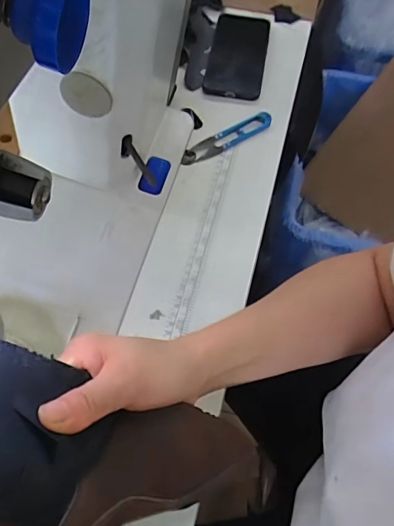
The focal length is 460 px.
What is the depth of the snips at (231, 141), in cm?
59.7
